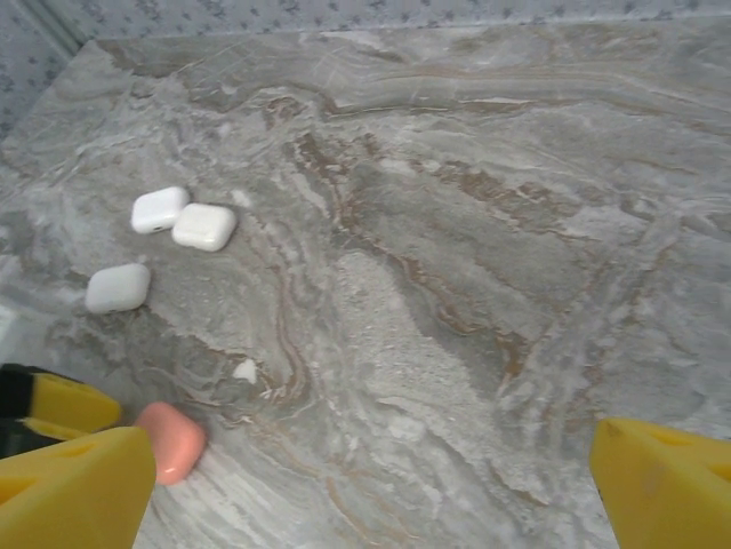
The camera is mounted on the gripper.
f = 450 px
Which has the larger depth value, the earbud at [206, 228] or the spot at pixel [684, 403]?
earbud at [206, 228]
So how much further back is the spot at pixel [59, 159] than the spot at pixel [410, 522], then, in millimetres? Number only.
290
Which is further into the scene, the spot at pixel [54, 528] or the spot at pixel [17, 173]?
spot at pixel [17, 173]
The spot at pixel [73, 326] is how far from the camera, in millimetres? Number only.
417
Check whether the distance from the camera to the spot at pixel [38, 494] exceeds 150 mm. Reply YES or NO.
NO
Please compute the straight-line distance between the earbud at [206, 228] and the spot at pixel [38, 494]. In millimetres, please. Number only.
362
